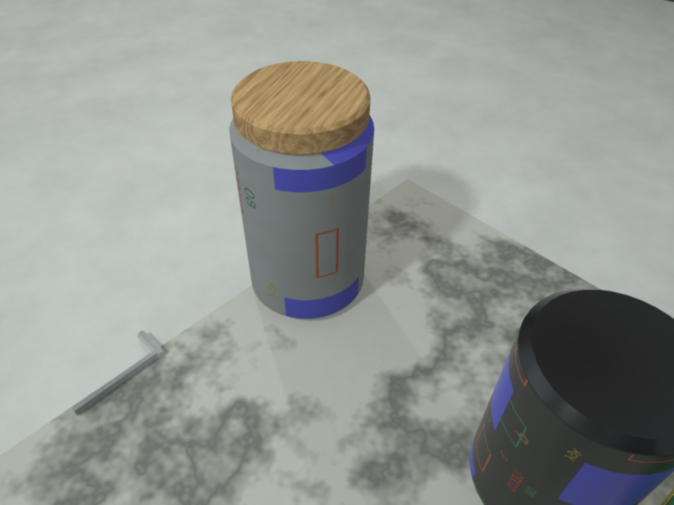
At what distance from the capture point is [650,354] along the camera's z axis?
0.206 metres

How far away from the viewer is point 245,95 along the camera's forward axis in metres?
0.272

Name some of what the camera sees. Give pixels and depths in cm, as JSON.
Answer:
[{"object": "hex key", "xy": [123, 375], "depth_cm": 31.7}]

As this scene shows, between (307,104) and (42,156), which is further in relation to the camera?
(42,156)

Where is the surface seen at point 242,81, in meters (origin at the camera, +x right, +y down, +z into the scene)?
(-0.049, -0.089, 0.282)

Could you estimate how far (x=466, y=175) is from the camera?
0.464 m

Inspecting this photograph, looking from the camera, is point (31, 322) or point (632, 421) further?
point (31, 322)

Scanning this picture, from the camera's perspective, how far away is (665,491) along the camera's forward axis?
0.279 meters

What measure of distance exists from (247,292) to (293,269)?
0.068 m

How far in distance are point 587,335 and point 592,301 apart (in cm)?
1.9

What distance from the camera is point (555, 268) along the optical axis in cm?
38.8

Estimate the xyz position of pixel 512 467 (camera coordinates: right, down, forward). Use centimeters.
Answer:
(7.5, 9.1, 23.2)

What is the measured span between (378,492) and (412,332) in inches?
4.09

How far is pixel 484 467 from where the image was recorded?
258 mm

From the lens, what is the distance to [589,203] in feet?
1.446

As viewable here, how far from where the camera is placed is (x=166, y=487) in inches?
10.93

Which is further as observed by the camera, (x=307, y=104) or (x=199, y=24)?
(x=199, y=24)

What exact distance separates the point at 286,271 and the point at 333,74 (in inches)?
4.42
